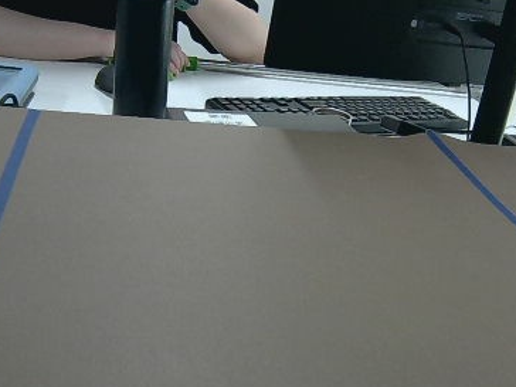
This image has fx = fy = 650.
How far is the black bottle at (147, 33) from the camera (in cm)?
80.9
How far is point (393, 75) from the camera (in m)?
0.816
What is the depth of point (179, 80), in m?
1.141
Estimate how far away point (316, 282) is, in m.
0.409
